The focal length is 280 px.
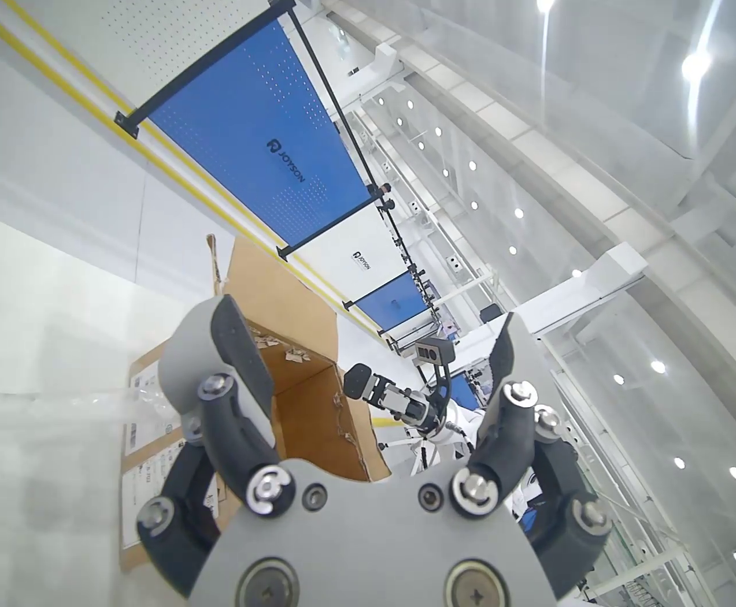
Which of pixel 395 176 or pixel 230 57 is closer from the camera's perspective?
pixel 230 57

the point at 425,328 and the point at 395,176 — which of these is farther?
the point at 395,176

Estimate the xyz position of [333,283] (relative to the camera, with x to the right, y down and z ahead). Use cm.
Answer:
(-42.5, -25.3, 344.7)

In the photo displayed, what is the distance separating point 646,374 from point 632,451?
7.869ft

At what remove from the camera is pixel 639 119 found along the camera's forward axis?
534.6 centimetres

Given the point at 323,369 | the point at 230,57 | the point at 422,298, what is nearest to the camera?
the point at 323,369

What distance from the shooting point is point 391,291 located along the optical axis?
409.4 cm

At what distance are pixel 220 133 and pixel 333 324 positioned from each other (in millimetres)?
1826

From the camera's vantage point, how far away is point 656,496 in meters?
6.511

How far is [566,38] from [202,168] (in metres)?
8.551

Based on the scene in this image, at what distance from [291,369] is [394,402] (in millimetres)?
217

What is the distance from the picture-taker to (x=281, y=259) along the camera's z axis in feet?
8.951

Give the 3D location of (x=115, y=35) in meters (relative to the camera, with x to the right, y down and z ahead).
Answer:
(-1.254, -1.326, 1.220)

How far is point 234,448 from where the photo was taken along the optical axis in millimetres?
66

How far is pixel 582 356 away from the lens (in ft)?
26.183

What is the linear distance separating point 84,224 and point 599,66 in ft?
30.107

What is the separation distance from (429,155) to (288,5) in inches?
366.81

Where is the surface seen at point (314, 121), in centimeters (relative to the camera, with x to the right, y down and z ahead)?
(-37.0, -126.1, 187.8)

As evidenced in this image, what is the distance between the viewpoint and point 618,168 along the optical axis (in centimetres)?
615.7

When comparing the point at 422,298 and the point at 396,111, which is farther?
the point at 396,111

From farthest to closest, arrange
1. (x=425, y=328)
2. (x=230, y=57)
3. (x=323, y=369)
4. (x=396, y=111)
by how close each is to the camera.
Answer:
(x=396, y=111)
(x=425, y=328)
(x=230, y=57)
(x=323, y=369)

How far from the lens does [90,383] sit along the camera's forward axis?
314 millimetres

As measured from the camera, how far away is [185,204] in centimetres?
171.8
